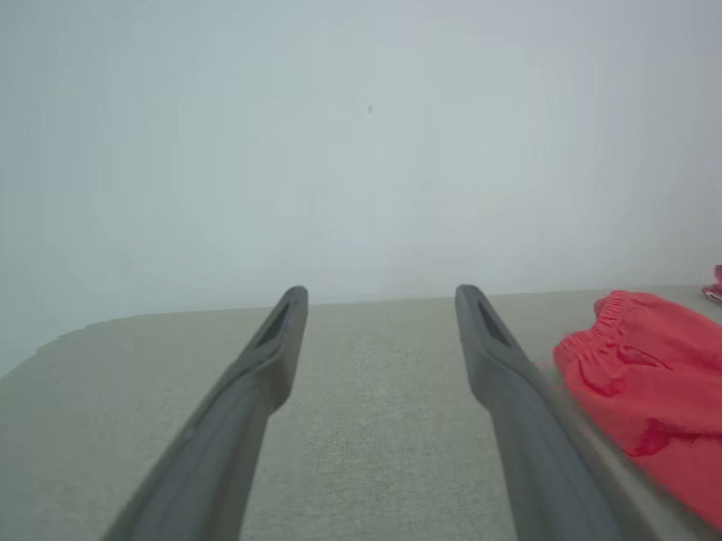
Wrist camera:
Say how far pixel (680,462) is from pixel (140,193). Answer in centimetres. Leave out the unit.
70.7
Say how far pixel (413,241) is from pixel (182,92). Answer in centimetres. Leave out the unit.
42.0
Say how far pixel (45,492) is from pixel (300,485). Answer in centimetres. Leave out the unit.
17.8
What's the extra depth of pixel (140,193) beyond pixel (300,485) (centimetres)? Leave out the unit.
34.6
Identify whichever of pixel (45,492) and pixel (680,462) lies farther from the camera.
pixel (45,492)
